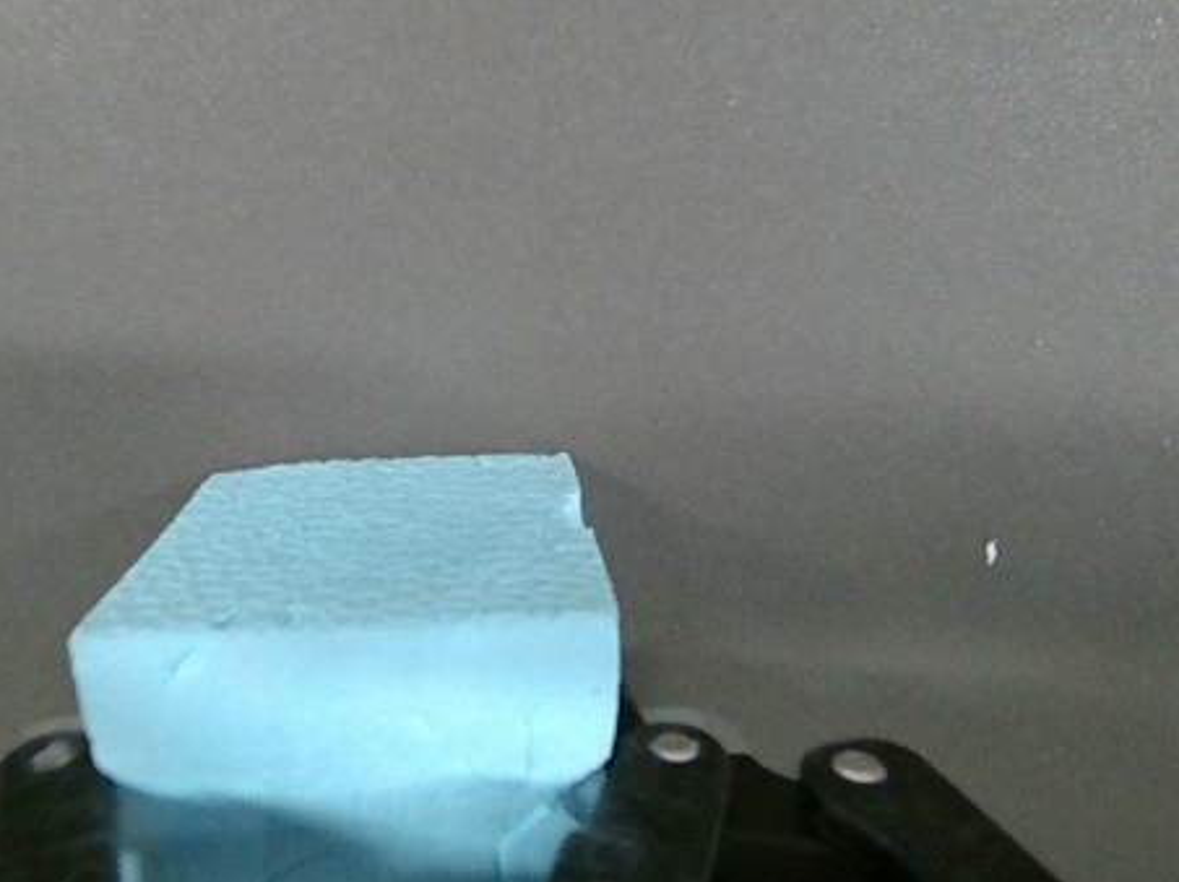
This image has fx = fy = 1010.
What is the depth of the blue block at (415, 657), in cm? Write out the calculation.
Physical size ≈ 5.6 cm
Endpoints: (71, 666), (620, 653)
Size in the image = √((620 − 71)² + (666 − 653)²) = 549 px
Distance = focal length × physical size / size in the image = 1010 × 5.6 / 549 = 10.3 cm
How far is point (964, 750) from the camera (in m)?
0.16
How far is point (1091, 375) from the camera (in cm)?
15.1
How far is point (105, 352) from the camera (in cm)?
16.0
